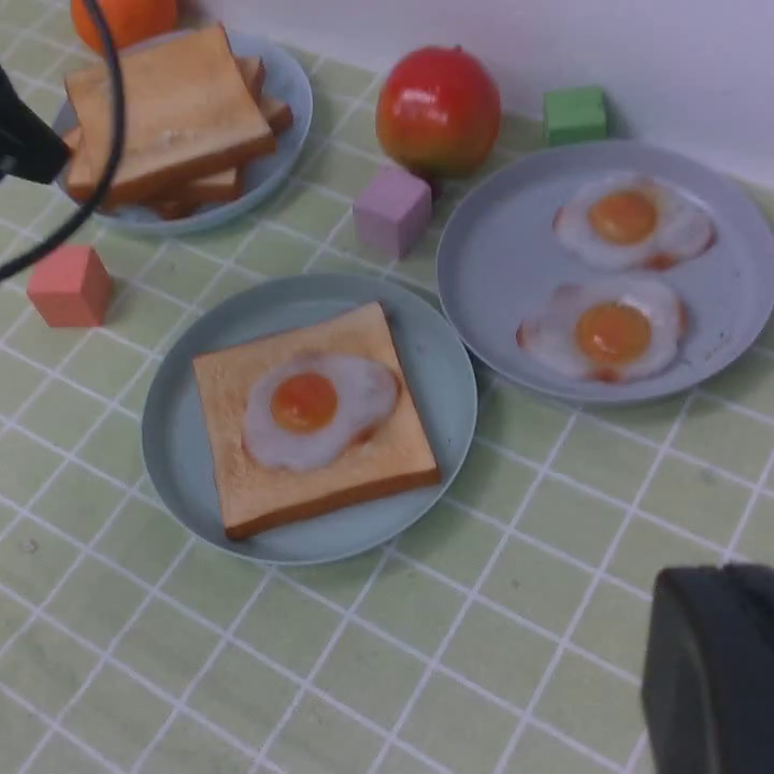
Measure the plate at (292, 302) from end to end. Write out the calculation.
Physical span ~ 19.0 cm
Opposite edges: (142, 419), (475, 419)
Span in pixels = 475 - 142 = 333 px
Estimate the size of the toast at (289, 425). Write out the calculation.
Physical span ~ 11.4 cm
Opposite edges: (211, 448), (409, 392)
Span in pixels = sqrt((409 - 211)**2 + (448 - 392)**2) = 206 px
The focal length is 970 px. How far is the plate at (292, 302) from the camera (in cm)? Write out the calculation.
Depth = focal length * physical span / span in pixels = 970 * 19.0 / 333 = 55.3 cm
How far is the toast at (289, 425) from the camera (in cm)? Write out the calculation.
Depth = focal length * physical span / span in pixels = 970 * 11.4 / 206 = 53.7 cm
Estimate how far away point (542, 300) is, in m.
0.574
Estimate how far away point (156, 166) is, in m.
0.636
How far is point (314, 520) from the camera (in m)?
0.522
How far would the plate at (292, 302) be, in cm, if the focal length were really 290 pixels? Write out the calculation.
Depth = focal length * physical span / span in pixels = 290 * 19.0 / 333 = 16.5 cm
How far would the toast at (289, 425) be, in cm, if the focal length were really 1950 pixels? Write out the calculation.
Depth = focal length * physical span / span in pixels = 1950 * 11.4 / 206 = 107.9 cm
